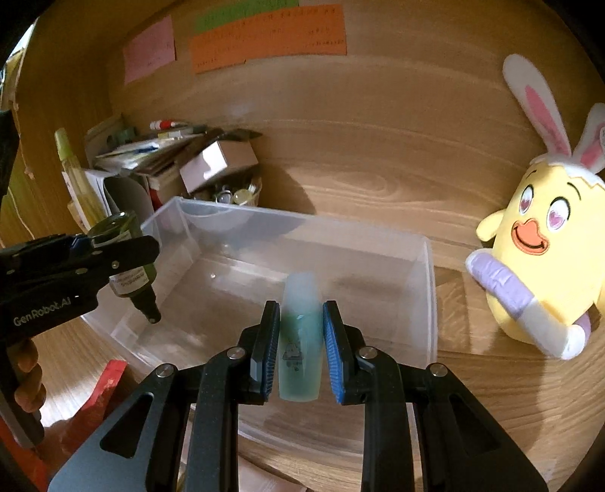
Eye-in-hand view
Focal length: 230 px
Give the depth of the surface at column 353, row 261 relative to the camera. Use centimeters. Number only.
20.3
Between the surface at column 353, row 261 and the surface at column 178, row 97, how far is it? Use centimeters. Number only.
33.8
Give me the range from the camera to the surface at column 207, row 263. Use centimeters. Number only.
26.2
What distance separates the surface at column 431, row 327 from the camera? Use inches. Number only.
4.3
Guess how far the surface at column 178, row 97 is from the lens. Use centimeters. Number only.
26.1
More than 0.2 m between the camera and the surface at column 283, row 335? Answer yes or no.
No
